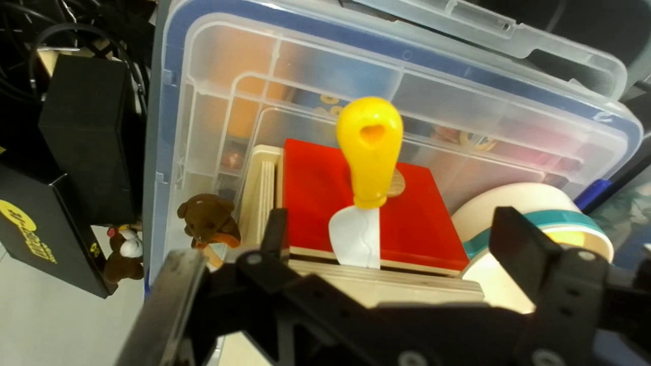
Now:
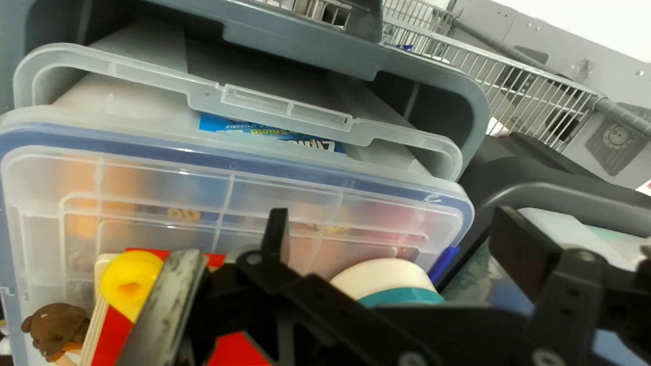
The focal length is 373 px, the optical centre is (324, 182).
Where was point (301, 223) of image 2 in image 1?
[454, 132]
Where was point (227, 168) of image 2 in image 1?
[399, 58]
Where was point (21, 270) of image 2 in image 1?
[181, 155]
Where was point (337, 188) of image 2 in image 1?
[502, 93]
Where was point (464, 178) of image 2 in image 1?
hidden
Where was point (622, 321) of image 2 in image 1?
on the gripper
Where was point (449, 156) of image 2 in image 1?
[612, 77]
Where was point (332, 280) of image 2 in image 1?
[470, 202]
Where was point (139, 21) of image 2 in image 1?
out of view
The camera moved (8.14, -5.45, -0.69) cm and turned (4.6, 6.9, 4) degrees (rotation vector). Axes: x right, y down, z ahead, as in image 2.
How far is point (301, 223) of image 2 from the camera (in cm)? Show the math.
In image 1: (454, 132)
Lens distortion: small
With the camera's turn undone = (454, 132) rotated by (-4.6, -6.9, -4) degrees = (402, 156)
Shift in x = 402 - 301 = 101 px
Pixels from centre = 402 - 324 = 78 px
Depth = (focal length · move right - pixels from centre · move ahead) / shift = (373 · 8.14 - 78 · (-0.69)) / 101 = (3036.22 - (-53.82)) / 101 = 3090.04 / 101 = 30.6 cm
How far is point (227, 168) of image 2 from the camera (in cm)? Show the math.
In image 1: (399, 58)
Lens distortion: small
With the camera's turn undone = (399, 58) rotated by (-4.6, -6.9, -4) degrees = (345, 89)
Shift in x = 345 - 227 = 118 px
Pixels from centre = 345 - 324 = 21 px
Depth = (focal length · move right - pixels from centre · move ahead) / shift = (373 · 8.14 - 21 · (-0.69)) / 118 = (3036.22 - (-14.49)) / 118 = 3050.71 / 118 = 25.9 cm
